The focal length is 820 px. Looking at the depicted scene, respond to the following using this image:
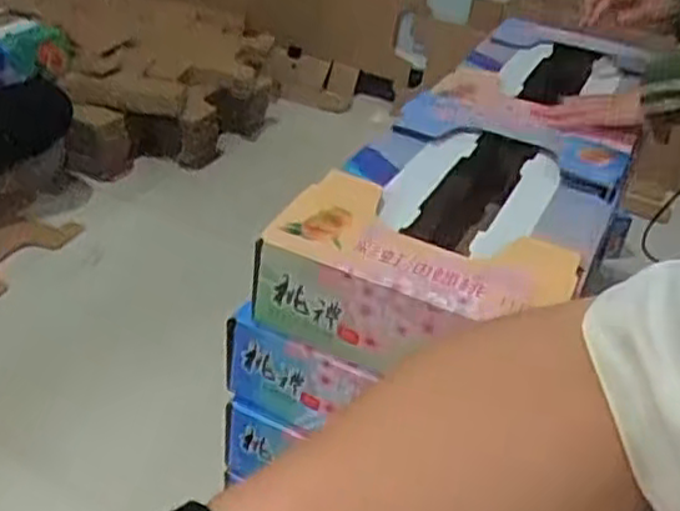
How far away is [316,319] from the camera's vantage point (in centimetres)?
71.1

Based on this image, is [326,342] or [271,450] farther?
[271,450]

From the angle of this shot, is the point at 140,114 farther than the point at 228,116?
No

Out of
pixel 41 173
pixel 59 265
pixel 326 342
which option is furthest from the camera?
pixel 41 173

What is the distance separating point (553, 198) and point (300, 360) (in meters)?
0.36

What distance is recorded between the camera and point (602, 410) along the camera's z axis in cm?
32.7

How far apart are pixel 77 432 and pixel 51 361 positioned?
138 mm

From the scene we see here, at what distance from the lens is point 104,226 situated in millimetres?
1743

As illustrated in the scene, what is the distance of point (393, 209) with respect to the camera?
93.6 cm

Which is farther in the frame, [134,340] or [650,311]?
[134,340]

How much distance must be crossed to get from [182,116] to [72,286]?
0.63 metres

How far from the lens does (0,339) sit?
1445 millimetres

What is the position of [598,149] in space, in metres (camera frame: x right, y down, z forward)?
(0.322, -0.132, 1.020)

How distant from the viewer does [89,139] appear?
201.1cm

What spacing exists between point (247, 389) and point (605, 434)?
1.666 ft

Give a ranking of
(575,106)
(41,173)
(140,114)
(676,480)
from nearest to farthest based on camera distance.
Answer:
(676,480) < (575,106) < (41,173) < (140,114)

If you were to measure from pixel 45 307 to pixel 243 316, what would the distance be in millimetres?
885

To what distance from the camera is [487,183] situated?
1004 millimetres

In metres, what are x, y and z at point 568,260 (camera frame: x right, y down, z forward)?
(0.200, 0.004, 0.715)

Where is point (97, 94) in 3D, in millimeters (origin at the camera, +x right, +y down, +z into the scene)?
(-600, -399, 2022)

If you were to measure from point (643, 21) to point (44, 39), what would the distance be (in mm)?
1429

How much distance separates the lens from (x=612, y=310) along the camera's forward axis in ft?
1.10

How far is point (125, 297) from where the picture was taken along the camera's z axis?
1583mm
